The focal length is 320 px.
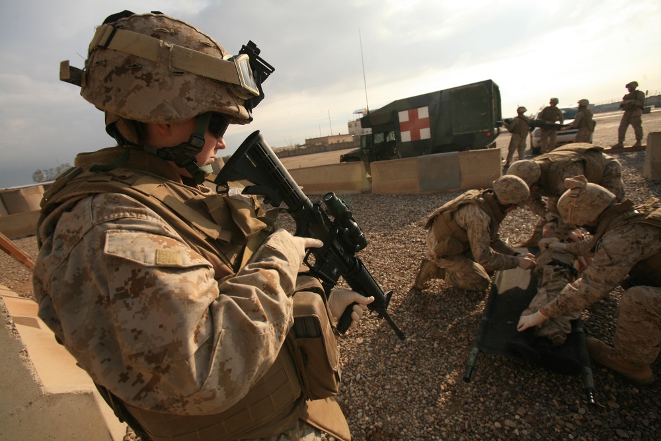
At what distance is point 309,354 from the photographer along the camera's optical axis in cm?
129

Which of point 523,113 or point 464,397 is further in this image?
point 523,113

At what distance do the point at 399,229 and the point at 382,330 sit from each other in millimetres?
3063

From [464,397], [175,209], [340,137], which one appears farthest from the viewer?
[340,137]

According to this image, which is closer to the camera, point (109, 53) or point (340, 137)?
point (109, 53)

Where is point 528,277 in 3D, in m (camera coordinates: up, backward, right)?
(-0.66, -3.72, 2.31)

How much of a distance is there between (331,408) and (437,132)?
11115 mm

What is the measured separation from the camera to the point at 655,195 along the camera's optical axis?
5.74 meters

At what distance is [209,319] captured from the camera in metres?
0.91

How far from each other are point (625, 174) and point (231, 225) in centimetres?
906

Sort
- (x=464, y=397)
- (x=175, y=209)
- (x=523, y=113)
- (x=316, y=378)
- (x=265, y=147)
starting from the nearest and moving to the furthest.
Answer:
(x=175, y=209) < (x=316, y=378) < (x=265, y=147) < (x=464, y=397) < (x=523, y=113)

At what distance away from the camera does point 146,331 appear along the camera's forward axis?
812 millimetres

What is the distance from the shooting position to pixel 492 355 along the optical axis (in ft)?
9.24

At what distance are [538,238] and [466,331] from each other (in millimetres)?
2444

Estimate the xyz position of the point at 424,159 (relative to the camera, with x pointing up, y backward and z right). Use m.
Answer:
(1.59, -8.35, 2.47)

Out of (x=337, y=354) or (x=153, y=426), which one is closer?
(x=153, y=426)

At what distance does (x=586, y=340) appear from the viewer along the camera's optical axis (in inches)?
105

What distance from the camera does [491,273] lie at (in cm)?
432

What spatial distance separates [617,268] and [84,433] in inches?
152

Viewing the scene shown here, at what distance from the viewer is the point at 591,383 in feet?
7.34

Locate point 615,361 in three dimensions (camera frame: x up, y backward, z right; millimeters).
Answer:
(-1072, -2418, 2161)

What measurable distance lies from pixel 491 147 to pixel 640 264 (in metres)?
11.8

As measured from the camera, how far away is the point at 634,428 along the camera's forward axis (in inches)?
81.7
